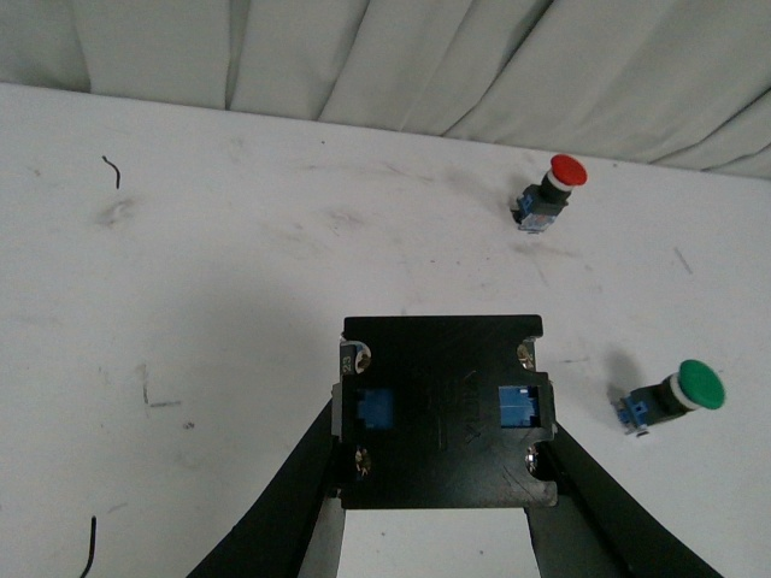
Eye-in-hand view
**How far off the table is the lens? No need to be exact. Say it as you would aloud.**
Thirty centimetres

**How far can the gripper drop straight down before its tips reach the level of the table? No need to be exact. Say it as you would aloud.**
Twenty-one centimetres

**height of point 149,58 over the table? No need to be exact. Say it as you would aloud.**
Five centimetres

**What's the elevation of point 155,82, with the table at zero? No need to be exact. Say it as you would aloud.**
Three centimetres

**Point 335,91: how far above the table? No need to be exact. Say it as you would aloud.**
Four centimetres

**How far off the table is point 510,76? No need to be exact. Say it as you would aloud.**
Nine centimetres

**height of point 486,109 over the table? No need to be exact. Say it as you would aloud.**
Five centimetres

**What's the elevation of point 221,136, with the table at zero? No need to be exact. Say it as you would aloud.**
Zero centimetres

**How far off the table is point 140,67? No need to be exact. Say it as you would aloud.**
Four centimetres

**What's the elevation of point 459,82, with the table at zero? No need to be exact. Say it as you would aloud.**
Eight centimetres

